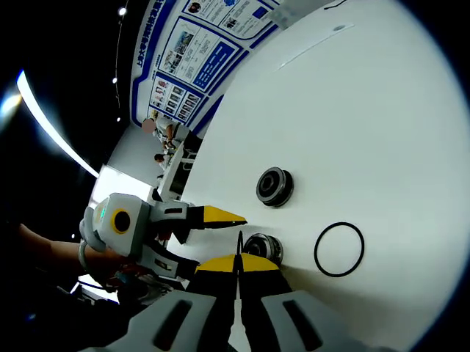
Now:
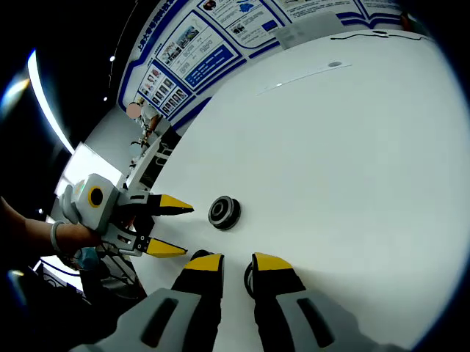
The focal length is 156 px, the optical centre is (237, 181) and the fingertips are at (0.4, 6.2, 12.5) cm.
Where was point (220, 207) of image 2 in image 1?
[270, 180]
